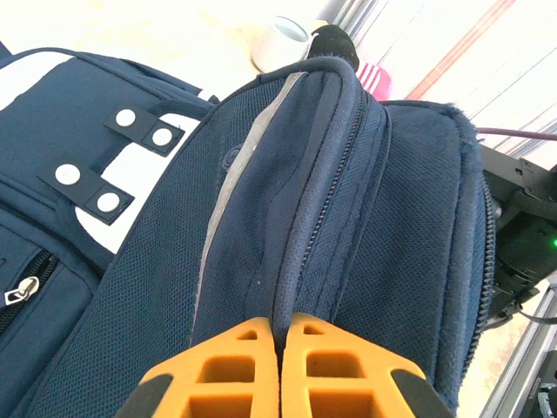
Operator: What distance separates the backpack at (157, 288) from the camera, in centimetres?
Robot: ~16.3 cm
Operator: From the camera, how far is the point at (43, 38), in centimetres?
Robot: ~39.1 cm
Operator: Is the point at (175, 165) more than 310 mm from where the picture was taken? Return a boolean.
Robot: false
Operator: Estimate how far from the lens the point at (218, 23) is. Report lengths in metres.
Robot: ~0.572 m
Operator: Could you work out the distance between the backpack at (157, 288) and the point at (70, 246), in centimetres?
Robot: ~10.0 cm
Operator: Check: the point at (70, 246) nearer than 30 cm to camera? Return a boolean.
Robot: true
